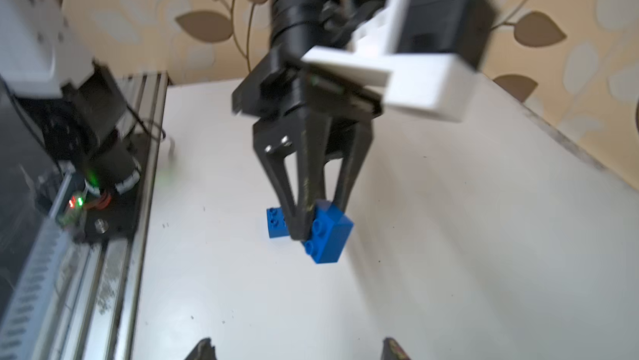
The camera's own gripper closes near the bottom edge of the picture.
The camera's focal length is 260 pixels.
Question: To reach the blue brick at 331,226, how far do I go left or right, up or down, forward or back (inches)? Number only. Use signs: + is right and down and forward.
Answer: (+0.8, -0.3, +3.1)

